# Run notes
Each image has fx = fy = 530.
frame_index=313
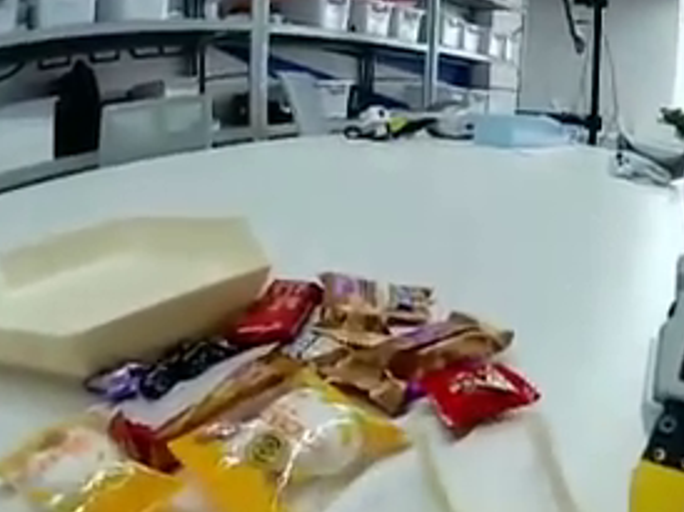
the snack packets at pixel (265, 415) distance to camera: 17.1 cm
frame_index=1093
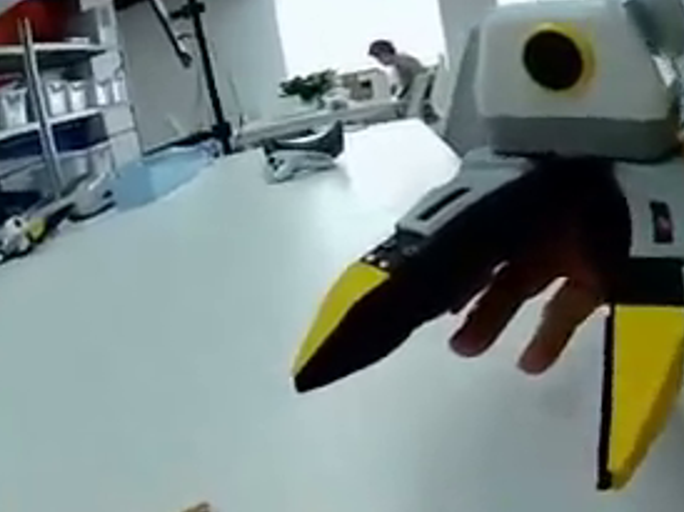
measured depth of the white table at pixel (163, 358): 36.8 cm
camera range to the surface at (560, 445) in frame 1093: 20.3 cm
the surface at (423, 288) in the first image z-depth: 30.9 cm
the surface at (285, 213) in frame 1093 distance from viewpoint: 71.3 cm
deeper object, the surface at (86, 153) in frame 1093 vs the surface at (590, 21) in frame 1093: the surface at (86, 153) in frame 1093
